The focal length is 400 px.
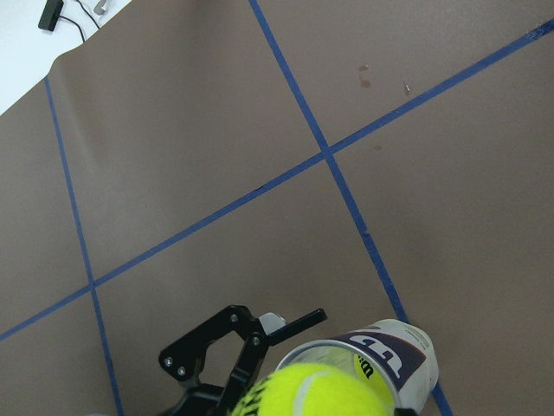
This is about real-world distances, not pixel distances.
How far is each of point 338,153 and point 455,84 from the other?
139 mm

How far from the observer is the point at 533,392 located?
0.350m

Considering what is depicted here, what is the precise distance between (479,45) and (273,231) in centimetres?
29.8

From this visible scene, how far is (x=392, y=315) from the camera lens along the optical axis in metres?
0.408

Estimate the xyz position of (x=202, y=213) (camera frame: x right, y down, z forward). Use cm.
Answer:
(-9.8, 0.9, 52.7)

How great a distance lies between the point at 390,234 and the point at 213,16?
0.394 m

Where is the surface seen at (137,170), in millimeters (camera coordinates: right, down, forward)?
(-206, -53, 589)

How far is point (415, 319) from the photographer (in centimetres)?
39.9

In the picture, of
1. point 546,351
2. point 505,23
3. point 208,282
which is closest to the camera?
point 546,351

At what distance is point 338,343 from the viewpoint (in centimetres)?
22.8

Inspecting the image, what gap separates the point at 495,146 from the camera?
390 millimetres

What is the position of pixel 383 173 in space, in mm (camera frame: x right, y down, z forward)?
(115, -36, 434)

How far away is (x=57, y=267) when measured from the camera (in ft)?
2.077

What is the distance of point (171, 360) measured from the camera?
0.822 feet

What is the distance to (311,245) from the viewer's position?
457mm

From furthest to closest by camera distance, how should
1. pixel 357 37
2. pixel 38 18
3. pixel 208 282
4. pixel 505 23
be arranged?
pixel 38 18
pixel 208 282
pixel 357 37
pixel 505 23

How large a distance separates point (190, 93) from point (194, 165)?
10.6cm

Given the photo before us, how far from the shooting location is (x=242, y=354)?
9.64 inches

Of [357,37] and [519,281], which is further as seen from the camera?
[357,37]

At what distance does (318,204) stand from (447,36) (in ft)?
0.739

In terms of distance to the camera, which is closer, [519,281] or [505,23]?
[519,281]

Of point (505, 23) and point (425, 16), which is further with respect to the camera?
point (425, 16)

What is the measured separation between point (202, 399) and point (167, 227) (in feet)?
1.112
